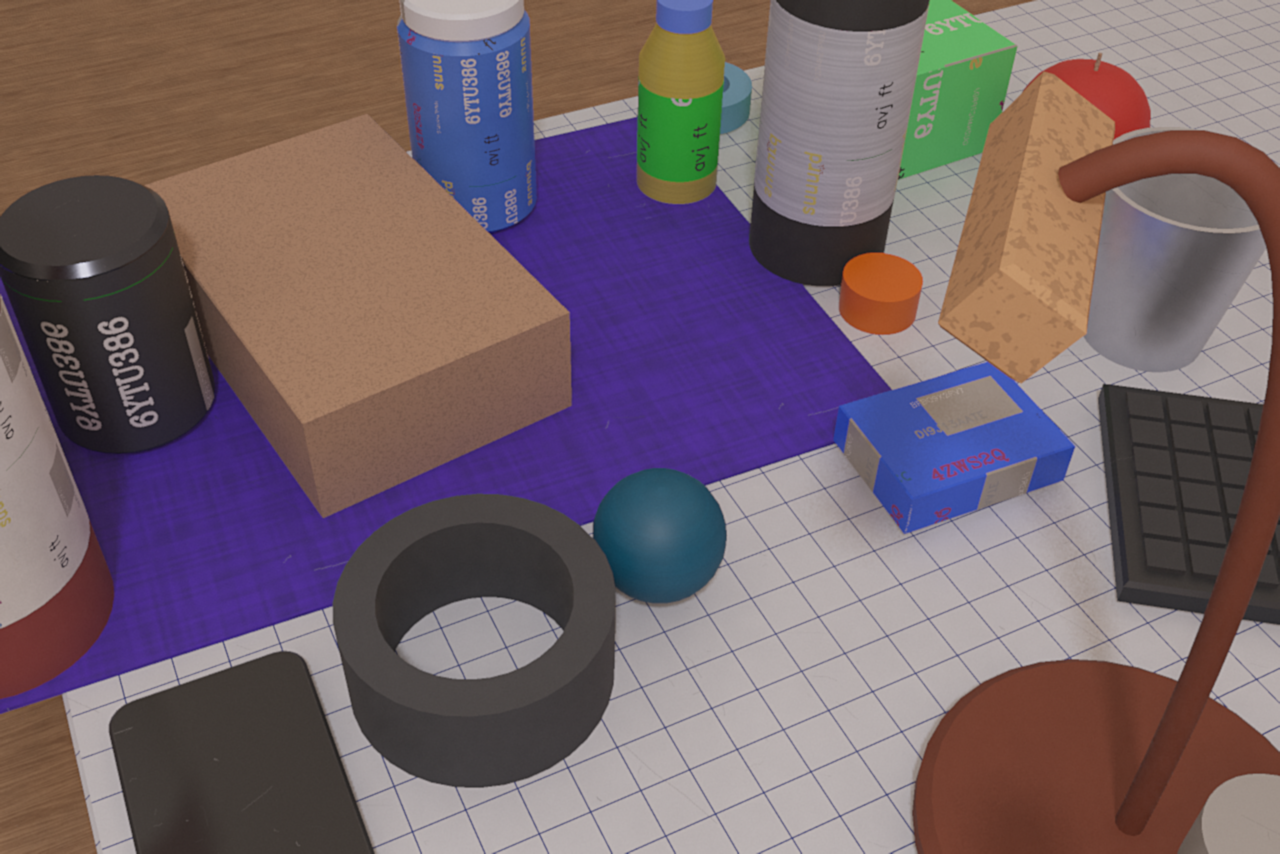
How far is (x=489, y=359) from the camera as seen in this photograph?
60.9 cm

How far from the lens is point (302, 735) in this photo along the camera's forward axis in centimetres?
52.0

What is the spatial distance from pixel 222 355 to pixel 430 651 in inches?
7.66

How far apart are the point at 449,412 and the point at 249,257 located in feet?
0.419

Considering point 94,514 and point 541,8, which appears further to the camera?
point 541,8

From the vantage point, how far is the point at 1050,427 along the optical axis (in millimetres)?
624

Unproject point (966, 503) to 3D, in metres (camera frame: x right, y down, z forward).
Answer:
(0.147, 0.034, 0.611)

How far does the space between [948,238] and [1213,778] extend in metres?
0.360

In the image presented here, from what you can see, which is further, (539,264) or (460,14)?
(539,264)

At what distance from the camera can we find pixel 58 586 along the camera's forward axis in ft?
1.719

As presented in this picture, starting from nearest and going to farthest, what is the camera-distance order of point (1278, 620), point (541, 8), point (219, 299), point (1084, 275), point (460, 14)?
point (1084, 275) < point (1278, 620) < point (219, 299) < point (460, 14) < point (541, 8)

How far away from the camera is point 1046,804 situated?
494mm

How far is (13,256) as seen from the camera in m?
0.561

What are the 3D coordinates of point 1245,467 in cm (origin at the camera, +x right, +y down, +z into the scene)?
(27.7, 1.9, 62.1)

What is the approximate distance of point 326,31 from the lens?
2.402 m

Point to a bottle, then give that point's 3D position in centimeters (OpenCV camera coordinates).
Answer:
(680, 104), at (2.2, -17.6, 74.1)

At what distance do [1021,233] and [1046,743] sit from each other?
0.272 metres

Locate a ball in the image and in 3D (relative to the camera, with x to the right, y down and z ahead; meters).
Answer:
[660,535], at (0.008, 0.043, 0.541)

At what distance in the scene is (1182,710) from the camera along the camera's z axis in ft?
1.421
